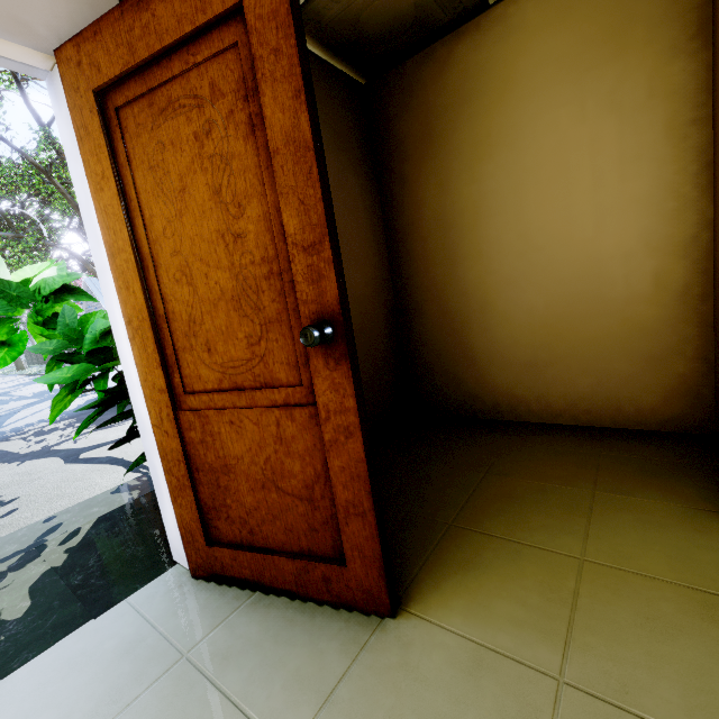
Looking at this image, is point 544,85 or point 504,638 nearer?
point 504,638

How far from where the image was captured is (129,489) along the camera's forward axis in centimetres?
313

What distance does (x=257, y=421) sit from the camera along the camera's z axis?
129cm

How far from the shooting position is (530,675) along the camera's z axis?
38.8 inches

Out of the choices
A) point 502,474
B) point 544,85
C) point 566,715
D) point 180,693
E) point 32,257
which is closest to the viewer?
point 566,715

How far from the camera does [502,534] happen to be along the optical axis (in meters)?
1.55

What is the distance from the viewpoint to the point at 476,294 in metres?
2.71

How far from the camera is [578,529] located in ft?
4.93

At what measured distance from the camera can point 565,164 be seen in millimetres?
2213

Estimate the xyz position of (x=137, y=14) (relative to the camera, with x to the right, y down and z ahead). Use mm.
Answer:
(-686, -1068, 1111)

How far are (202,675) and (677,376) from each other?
8.92 ft

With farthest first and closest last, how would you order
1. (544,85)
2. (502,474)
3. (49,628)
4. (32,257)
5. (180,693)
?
(32,257) > (544,85) > (502,474) > (49,628) > (180,693)

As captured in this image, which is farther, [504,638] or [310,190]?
[504,638]

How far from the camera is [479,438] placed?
253 cm

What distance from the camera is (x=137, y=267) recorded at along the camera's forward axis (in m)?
1.33

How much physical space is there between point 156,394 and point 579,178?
259 cm

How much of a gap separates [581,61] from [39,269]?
3673mm

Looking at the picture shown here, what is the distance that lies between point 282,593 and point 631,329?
2386 millimetres

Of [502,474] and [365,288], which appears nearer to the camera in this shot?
[502,474]

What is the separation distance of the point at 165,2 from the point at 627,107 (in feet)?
7.49

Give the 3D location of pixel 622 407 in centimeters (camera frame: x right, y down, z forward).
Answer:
(169, 31, 231)

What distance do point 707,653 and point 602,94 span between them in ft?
8.43

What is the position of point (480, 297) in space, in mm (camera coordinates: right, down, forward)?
(905, -467, 2695)
